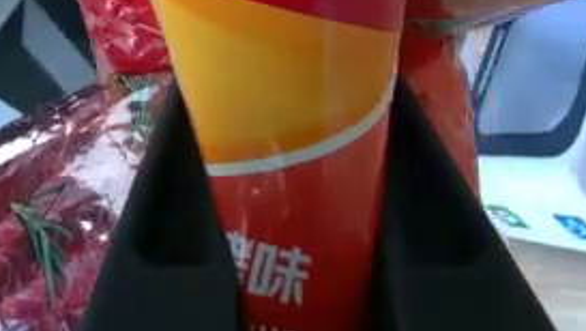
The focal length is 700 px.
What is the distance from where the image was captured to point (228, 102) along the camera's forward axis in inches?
2.97

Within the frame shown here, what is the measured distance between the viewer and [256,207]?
0.257 ft

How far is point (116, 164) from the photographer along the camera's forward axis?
11.7cm

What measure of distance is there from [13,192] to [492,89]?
26.9 cm

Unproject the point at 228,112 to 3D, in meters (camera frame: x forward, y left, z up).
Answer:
(0.076, 0.007, 0.006)

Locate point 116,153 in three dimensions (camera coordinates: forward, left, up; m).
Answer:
(0.117, 0.030, 0.002)

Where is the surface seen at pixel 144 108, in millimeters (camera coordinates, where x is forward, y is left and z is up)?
(118, 25, 10)

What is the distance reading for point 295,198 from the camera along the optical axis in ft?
0.255

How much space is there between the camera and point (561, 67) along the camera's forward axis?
1.008 ft

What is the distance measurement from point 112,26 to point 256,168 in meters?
0.056

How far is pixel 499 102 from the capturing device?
1.104 feet

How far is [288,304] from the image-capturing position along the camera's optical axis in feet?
0.267

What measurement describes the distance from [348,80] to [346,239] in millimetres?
18

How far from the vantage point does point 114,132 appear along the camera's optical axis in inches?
4.69

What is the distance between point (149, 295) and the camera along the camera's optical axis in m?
0.075

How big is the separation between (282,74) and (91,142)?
5.8 centimetres
